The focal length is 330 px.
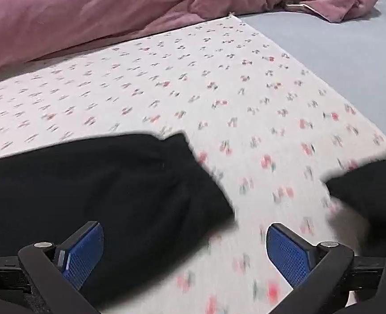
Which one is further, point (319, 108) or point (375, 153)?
point (319, 108)

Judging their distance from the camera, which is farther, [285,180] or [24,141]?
[24,141]

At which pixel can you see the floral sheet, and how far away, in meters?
(138, 84), 0.425 meters

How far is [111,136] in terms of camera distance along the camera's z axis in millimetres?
321

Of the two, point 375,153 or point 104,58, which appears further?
point 104,58

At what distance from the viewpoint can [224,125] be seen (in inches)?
13.28

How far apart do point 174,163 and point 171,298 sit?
0.12m

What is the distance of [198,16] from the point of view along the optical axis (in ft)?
1.89

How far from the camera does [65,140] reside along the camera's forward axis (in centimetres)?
34.2

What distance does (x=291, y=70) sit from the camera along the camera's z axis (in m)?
0.41

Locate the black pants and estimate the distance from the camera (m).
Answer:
[49,191], 0.274 m

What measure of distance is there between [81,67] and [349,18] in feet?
1.67

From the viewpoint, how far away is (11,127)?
37.5cm

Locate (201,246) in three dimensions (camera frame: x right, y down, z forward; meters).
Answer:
(0.006, 0.064, 0.229)

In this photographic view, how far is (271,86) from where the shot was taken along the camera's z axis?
387 mm

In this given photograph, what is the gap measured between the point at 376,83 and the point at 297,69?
11.0cm

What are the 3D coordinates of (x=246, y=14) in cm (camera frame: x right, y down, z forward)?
(10.5, -27.7, 59.7)

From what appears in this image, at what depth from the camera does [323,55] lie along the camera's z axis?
1.454 feet

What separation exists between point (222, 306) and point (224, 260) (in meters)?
0.04
